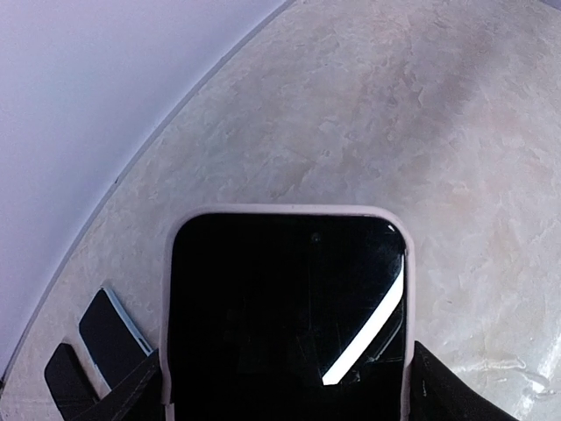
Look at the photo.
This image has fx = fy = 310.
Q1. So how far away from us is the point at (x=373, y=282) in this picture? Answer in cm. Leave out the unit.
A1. 8.2

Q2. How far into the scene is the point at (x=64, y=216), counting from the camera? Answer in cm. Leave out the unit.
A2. 37.2

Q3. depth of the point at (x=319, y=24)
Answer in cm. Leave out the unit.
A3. 37.3

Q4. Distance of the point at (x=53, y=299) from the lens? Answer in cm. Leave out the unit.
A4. 34.8

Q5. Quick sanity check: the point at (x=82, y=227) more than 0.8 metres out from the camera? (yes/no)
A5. No.

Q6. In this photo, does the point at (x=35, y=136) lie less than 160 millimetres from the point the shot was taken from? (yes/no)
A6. No.

